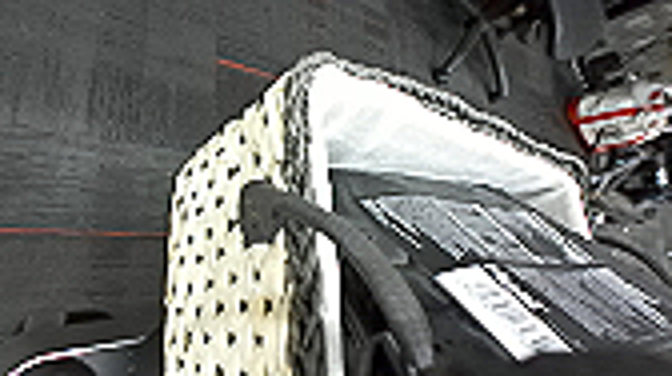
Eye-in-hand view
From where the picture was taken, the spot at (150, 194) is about 0.76 metres away.
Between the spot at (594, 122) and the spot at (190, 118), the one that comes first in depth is the spot at (190, 118).
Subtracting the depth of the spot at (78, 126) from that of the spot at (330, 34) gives 0.44 metres.
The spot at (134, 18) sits 0.80 metres from the camera.
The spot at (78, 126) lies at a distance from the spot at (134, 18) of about 0.28 metres.
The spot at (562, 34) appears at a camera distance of 1.18 metres.
